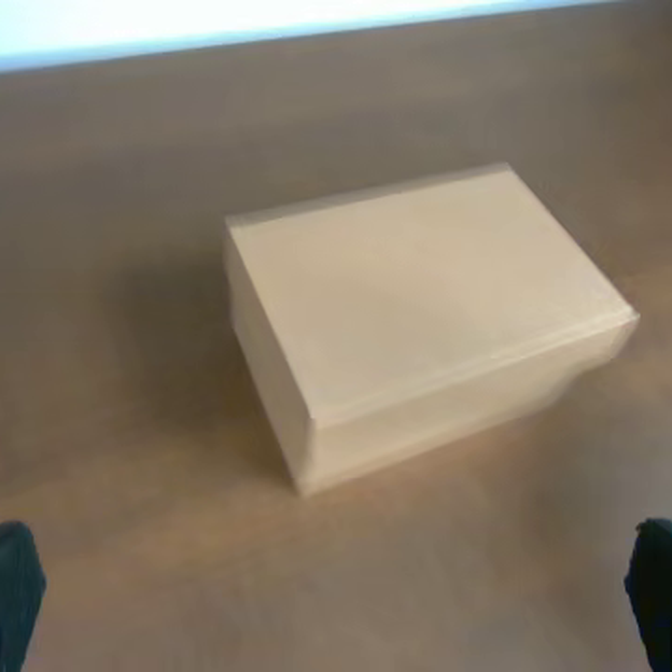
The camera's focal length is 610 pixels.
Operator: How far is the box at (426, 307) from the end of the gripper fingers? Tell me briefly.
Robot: Estimated at 243 millimetres.
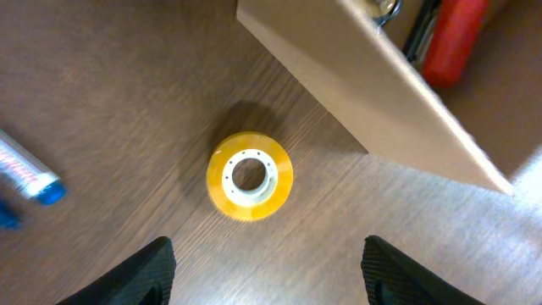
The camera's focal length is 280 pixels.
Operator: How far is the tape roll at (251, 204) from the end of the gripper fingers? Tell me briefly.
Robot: Estimated at 82 millimetres.
